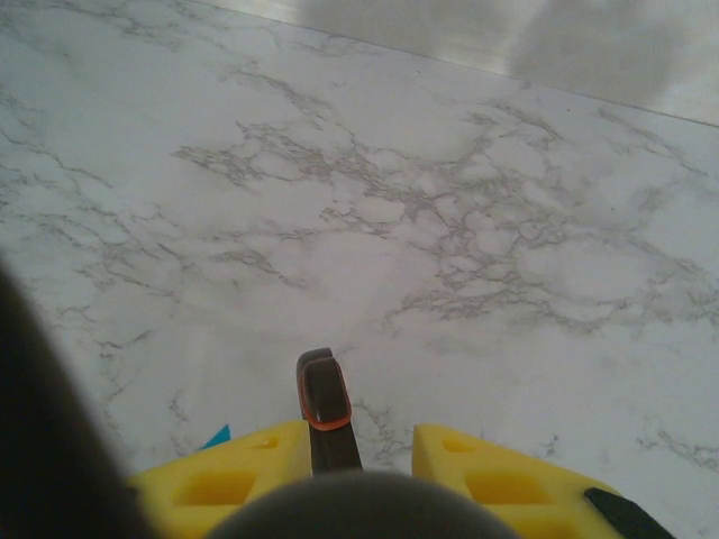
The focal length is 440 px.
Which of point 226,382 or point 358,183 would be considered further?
point 358,183

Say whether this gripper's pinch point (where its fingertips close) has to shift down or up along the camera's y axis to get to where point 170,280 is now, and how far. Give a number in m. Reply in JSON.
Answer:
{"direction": "up", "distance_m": 0.032}

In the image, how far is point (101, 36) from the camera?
0.355m

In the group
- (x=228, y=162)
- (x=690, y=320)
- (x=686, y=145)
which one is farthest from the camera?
(x=686, y=145)

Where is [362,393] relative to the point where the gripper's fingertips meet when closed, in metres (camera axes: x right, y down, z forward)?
(0.001, 0.040, 0.188)

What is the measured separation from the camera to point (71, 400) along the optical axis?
25.1 cm

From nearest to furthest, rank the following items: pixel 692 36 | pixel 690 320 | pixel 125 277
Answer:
pixel 125 277 < pixel 690 320 < pixel 692 36

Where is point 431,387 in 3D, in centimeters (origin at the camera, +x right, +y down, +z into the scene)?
(4.8, 7.6, 29.2)

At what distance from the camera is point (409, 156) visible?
1.217ft

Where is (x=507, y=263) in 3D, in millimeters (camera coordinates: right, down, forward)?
(116, -8, 346)

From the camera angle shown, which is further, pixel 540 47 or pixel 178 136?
pixel 540 47

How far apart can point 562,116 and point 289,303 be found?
1.097 feet

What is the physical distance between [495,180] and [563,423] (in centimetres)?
20.1

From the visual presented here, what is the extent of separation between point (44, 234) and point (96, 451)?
0.141 meters

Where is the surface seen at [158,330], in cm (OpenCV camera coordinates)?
(-12.3, 3.5, 27.0)

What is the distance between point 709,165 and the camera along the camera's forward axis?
0.452 meters

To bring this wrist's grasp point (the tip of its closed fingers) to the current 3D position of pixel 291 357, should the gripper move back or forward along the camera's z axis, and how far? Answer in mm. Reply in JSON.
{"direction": "forward", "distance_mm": 187}

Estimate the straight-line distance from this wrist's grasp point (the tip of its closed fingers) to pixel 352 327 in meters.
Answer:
0.205

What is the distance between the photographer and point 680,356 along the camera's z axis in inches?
13.58

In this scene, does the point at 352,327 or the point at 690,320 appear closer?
the point at 352,327

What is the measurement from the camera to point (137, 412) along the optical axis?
0.817ft

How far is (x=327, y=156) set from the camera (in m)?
0.353

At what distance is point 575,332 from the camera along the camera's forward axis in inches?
13.12

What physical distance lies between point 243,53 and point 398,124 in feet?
0.483

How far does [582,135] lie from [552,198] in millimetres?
95

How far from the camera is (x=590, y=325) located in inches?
13.34

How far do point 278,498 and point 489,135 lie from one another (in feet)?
1.297
